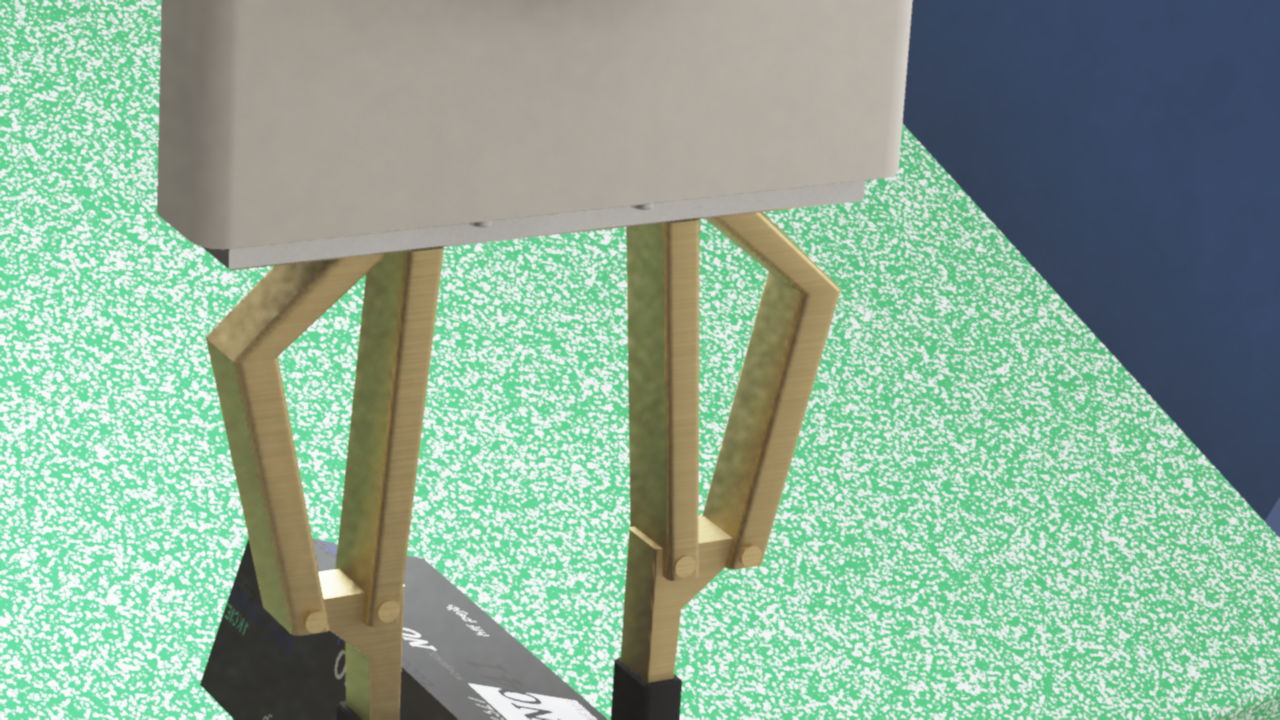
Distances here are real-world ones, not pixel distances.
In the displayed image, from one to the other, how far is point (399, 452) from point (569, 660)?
501mm

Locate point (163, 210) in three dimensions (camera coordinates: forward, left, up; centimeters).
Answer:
(81.3, 8.7, 2.7)

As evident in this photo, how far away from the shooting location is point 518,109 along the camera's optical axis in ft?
2.686

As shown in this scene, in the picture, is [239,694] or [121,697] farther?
[121,697]

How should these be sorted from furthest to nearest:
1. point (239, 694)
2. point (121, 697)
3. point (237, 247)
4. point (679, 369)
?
point (121, 697) > point (239, 694) > point (679, 369) > point (237, 247)

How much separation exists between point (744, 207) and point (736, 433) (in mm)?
54

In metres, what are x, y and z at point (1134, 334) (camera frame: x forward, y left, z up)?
(1.907, -0.212, 0.011)

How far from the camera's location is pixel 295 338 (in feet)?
2.688

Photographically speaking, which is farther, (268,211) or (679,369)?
(679,369)

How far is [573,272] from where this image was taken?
1472 mm

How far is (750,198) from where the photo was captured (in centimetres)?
85.5

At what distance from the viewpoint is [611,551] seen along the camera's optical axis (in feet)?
4.513

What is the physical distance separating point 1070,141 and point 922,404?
0.453m

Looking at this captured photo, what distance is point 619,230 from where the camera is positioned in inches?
58.95

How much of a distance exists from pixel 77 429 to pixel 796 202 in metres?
0.514

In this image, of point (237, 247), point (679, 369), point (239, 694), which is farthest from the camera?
point (239, 694)

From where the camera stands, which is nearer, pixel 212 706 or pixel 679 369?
pixel 679 369

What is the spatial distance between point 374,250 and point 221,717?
46.6 centimetres

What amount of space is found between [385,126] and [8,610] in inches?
19.34

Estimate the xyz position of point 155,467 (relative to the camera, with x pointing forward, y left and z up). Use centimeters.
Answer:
(133.1, 14.5, -3.2)

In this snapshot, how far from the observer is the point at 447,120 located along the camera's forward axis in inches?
31.99

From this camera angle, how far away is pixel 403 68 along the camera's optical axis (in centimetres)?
80.5

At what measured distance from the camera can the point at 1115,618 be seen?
1438 mm
